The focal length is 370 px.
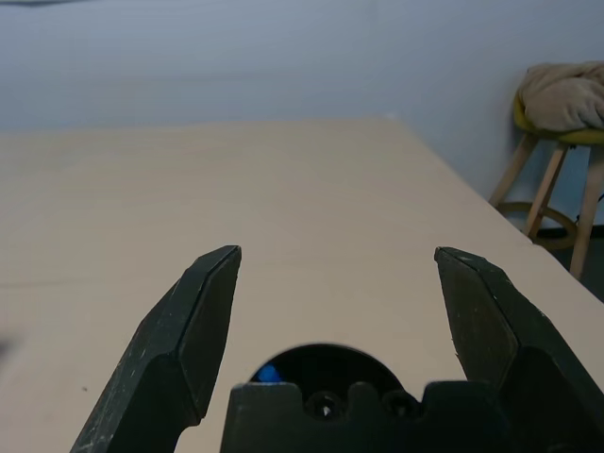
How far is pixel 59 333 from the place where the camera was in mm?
361

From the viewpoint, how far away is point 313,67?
124.8cm

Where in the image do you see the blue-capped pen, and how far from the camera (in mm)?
(269,375), 192 mm

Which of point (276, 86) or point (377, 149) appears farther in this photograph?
point (276, 86)

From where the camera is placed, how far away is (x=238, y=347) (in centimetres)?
34.5

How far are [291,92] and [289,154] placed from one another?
618 mm

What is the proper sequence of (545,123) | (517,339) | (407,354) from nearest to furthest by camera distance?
(517,339), (407,354), (545,123)

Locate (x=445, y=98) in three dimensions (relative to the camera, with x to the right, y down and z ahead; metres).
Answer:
(0.536, -0.463, 1.350)

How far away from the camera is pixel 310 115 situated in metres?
1.34

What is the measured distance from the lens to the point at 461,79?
4.324ft

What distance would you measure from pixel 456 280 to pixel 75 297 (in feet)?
1.38

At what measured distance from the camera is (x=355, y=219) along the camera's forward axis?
53.7cm

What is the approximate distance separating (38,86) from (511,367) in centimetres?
152.5

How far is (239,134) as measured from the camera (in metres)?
0.87

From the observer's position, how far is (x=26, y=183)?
25.94 inches

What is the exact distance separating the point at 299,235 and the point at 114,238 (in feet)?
0.83

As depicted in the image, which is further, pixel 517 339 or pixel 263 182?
pixel 263 182

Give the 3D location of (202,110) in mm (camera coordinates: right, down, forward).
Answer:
(-337, -401, 1296)
